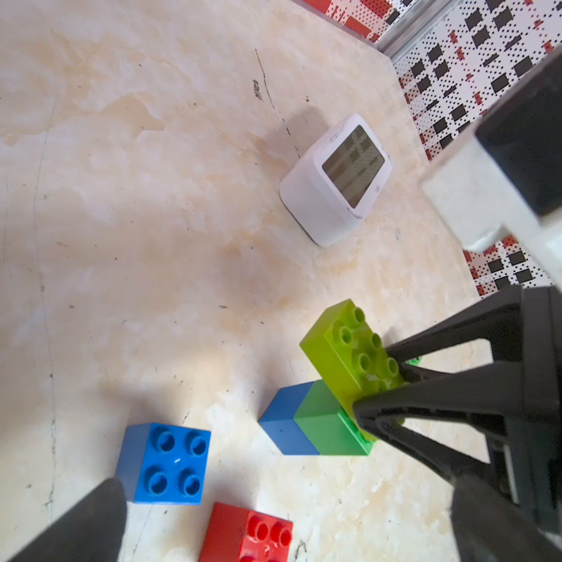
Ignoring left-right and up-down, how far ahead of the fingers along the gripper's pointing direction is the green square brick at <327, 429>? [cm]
8.2 cm
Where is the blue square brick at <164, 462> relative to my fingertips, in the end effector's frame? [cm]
5.7 cm left, 4.5 cm down, 4.8 cm forward
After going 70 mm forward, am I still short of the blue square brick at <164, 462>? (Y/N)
N
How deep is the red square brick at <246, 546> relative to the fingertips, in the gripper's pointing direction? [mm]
40 mm
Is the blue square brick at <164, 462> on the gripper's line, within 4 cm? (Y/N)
N
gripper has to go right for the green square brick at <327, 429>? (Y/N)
Y
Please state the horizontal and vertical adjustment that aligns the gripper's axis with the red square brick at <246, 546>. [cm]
2.1 cm left, 9.3 cm down
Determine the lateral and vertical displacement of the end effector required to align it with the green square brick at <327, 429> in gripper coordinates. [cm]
2.3 cm right, 6.1 cm down
